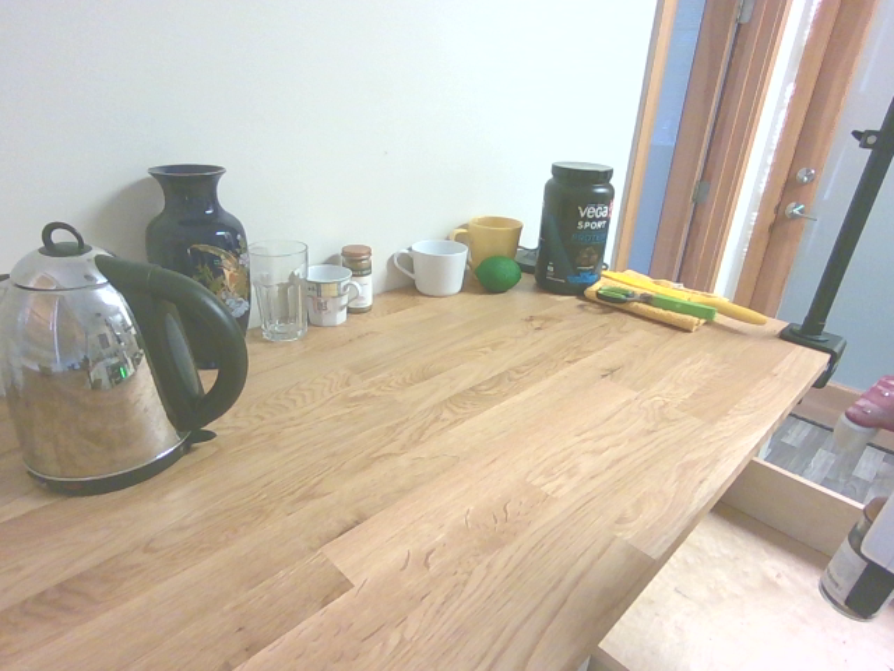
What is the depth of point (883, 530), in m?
0.37
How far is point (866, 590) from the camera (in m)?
0.45
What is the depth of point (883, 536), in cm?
37.2
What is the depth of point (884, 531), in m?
0.37
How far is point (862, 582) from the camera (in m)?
0.45
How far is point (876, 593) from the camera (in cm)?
44.8
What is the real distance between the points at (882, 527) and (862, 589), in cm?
12.7
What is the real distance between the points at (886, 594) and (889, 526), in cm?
12.3
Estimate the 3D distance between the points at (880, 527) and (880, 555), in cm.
2.1
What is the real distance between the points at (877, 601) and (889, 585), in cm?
2.4
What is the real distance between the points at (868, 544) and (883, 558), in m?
0.01
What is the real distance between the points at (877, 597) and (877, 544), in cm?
11.7
